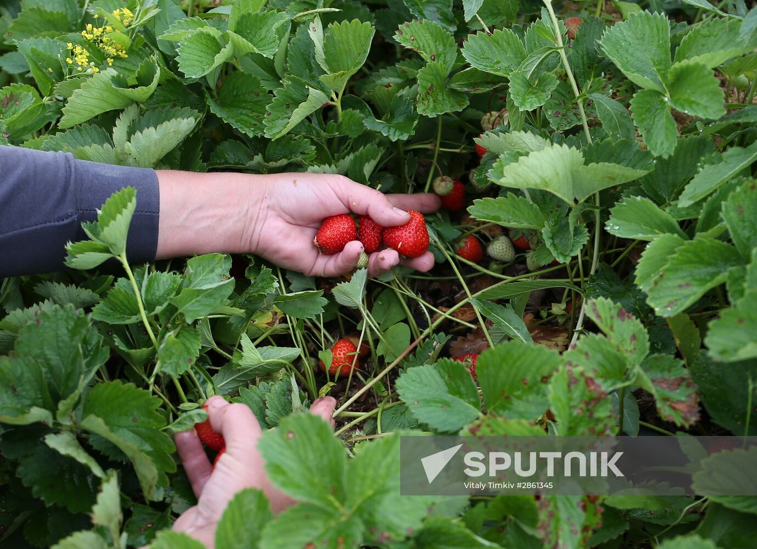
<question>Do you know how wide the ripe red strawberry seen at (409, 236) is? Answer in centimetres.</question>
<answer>3.1 cm</answer>
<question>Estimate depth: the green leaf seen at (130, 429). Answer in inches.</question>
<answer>19.7 in</answer>
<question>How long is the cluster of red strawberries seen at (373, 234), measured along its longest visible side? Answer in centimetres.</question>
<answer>8.3 cm</answer>
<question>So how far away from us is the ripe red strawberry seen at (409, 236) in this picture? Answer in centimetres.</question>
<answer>64.2 cm</answer>
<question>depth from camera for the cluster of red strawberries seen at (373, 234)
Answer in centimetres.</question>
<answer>65.4 cm</answer>
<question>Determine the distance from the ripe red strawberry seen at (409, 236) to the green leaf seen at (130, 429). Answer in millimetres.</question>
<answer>250 mm</answer>
